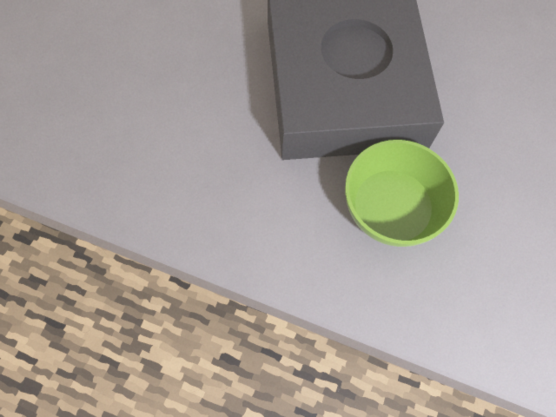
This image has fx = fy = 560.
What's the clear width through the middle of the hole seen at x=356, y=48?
2 in
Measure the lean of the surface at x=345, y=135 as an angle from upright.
0°
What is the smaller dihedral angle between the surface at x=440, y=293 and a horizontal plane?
0°
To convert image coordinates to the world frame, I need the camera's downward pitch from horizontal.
69°
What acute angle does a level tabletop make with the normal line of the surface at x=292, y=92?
90°
